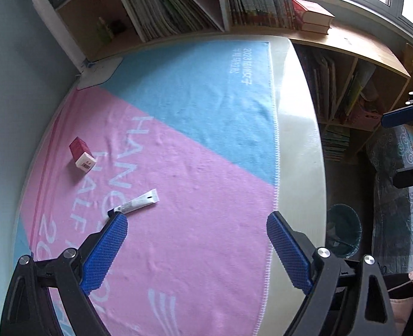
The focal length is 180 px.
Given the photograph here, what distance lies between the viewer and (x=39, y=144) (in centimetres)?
36.9

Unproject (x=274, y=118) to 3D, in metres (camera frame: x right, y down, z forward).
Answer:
(0.103, -0.074, 0.259)

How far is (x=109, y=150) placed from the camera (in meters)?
0.293

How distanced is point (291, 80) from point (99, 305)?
0.494m

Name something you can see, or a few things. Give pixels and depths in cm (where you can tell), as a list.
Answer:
- black cap (111, 213)
- teal waste bin (343, 231): 64.7 cm
- patterned bed (399, 195)
- desk cloth (196, 171): 24.6 cm

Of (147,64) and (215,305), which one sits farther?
(147,64)

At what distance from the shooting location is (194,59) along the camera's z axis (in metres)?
0.354

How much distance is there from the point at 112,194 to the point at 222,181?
0.550ft

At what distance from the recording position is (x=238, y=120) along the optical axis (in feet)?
0.879

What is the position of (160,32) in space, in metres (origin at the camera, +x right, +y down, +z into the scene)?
(-0.131, -0.404, 0.429)

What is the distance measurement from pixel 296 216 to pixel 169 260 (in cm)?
16.4

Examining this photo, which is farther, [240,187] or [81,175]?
[81,175]

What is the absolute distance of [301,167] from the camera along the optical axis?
22.3 centimetres

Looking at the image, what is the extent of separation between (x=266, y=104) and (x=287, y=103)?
0.036 metres

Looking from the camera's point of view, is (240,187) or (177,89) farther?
(177,89)

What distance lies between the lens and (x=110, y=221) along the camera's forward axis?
0.301 ft

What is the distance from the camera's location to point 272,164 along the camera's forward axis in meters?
0.232

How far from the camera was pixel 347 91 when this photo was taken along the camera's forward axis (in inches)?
19.42
